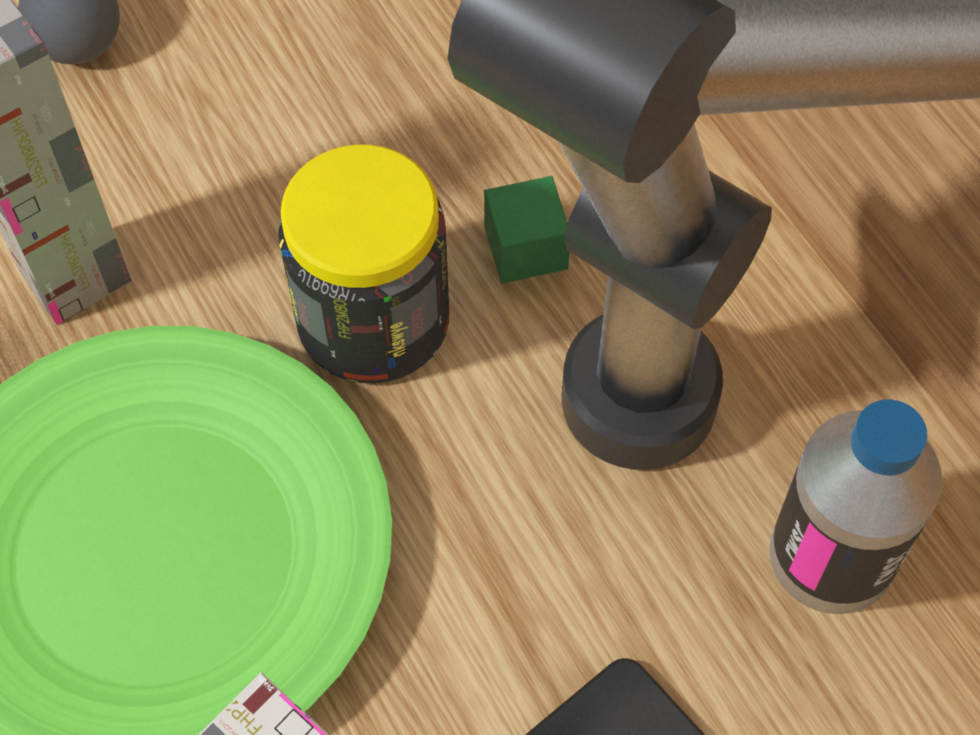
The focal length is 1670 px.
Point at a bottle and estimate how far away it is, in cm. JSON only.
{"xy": [855, 507], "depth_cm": 72.7}
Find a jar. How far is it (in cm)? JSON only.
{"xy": [366, 263], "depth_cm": 78.3}
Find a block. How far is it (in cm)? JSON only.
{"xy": [526, 229], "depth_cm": 87.9}
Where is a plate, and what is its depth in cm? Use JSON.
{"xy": [179, 532], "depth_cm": 83.4}
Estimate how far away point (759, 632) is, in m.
0.81
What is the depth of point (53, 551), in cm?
82.9
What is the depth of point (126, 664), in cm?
80.2
